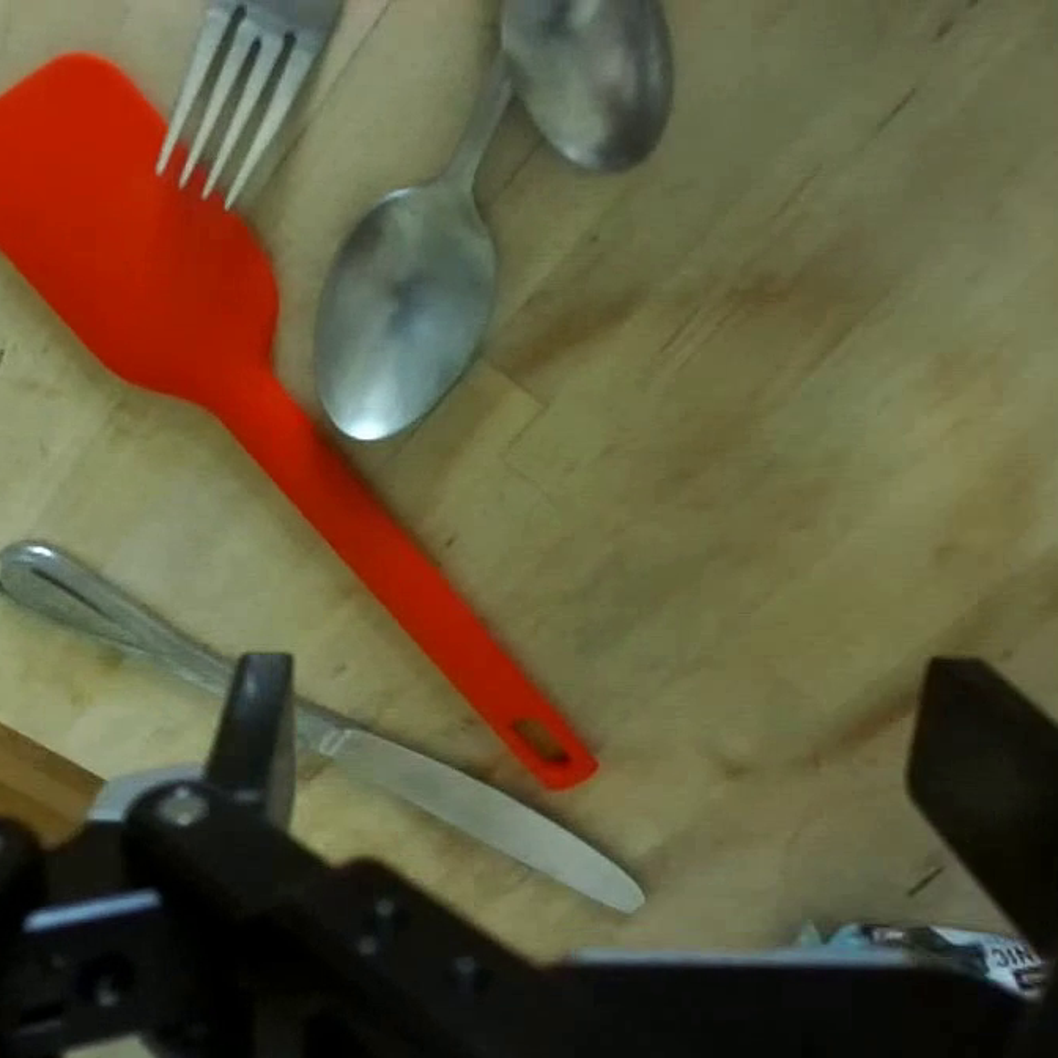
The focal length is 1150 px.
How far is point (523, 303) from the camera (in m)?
0.299
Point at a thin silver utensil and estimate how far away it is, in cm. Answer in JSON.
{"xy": [40, 577], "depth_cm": 35.6}
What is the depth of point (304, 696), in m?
0.378
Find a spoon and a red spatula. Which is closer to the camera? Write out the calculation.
Spoon: pixel (586, 52), depth: about 26.4 cm
Red spatula: pixel (139, 257), depth: about 29.3 cm
Compare the depths: 26.4 < 29.3
Closer to the camera: spoon
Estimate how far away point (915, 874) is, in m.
0.400
